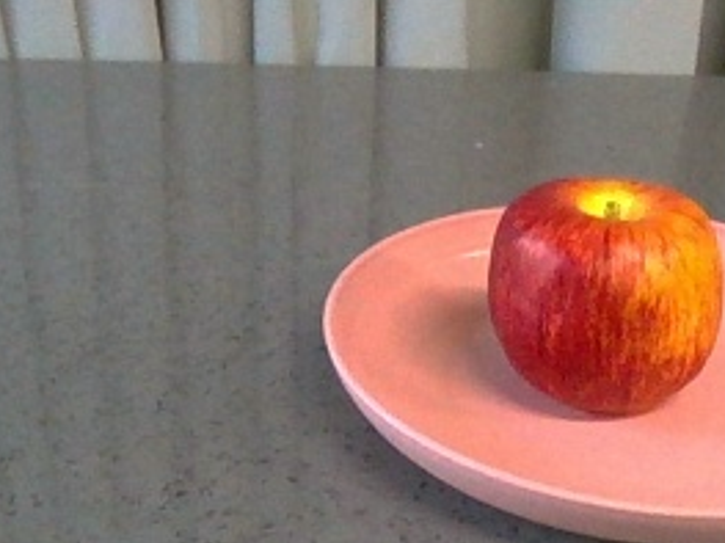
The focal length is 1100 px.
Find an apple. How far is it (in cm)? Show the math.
Location: (605, 271)
Endpoints: (606, 177), (606, 414)
Size in the image = 414 − 177 = 237 px
Real size ≈ 7.2 cm
Distance from the camera = focal length × real size ÷ size in the image = 1100 × 7.2 ÷ 237 = 33.4 cm
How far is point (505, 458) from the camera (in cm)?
32.2
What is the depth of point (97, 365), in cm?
37.5
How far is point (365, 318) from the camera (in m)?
0.363
